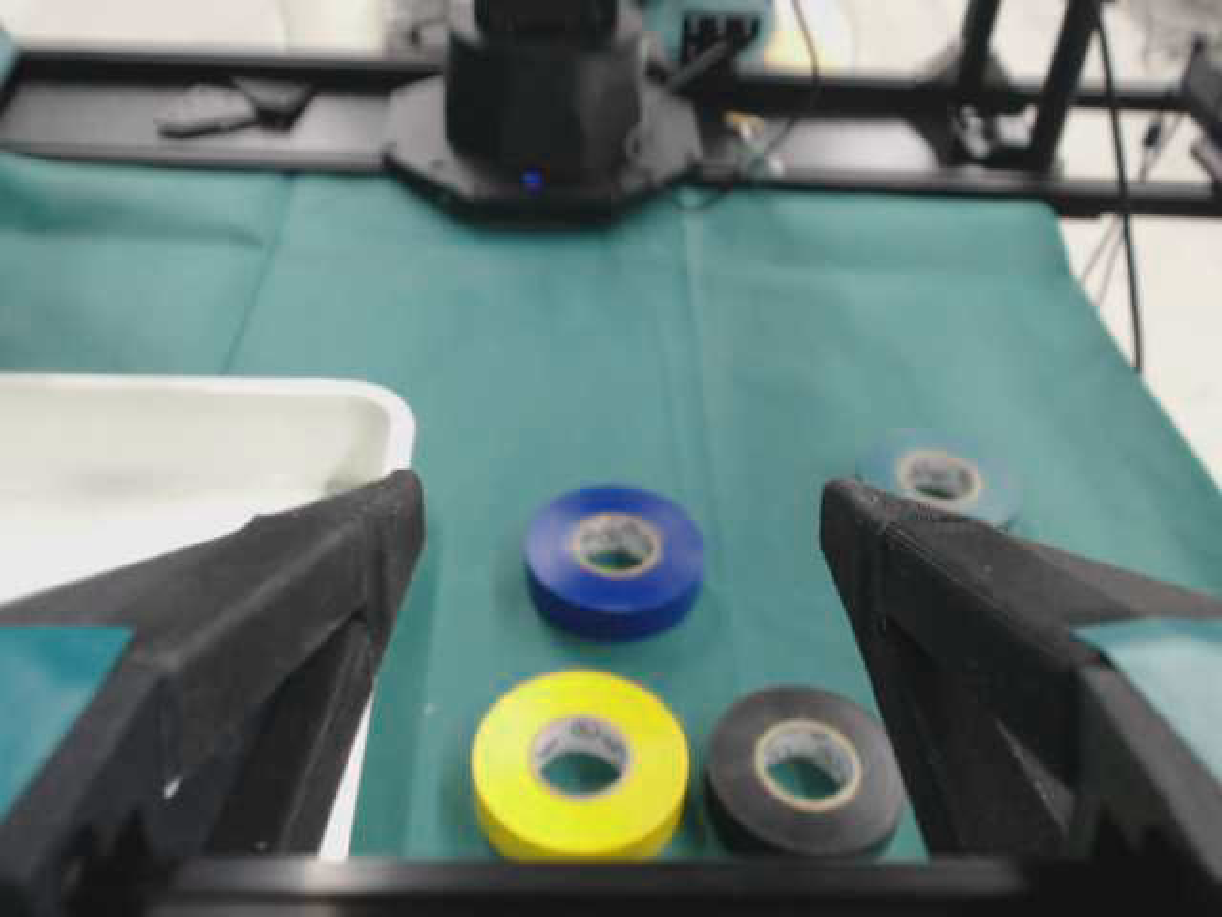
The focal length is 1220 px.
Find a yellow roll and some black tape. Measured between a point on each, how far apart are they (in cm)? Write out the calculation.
Yellow roll: at (596, 715), depth ≈ 43.8 cm
Black tape: at (774, 725), depth ≈ 43.7 cm
Difference in the image plane ≈ 6.4 cm
Depth difference = 43.8 - 43.7 = 0.1 cm
Straight-line distance = sqrt(difference in the image plane^2 + depth difference^2) = sqrt(6.4^2 + 0.1^2) = 6.4 cm
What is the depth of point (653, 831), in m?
0.403
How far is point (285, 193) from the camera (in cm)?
76.7
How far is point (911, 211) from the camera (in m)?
0.795
